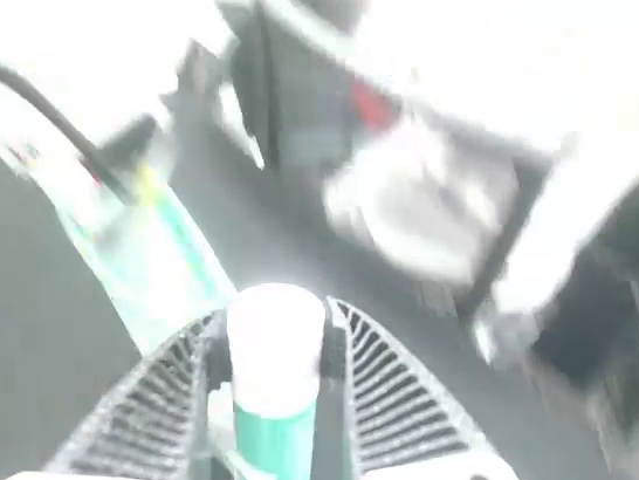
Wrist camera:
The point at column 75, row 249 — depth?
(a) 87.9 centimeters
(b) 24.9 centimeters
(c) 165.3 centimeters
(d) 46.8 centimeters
(d)
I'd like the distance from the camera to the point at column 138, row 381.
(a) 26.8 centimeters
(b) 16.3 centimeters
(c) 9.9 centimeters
(c)
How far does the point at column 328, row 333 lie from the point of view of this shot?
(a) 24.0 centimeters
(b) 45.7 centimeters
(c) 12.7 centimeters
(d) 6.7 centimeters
(c)
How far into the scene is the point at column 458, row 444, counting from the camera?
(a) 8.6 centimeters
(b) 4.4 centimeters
(a)
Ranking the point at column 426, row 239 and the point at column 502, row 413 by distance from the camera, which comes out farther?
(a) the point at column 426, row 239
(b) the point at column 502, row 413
(a)
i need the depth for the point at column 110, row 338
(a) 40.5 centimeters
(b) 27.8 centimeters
(a)
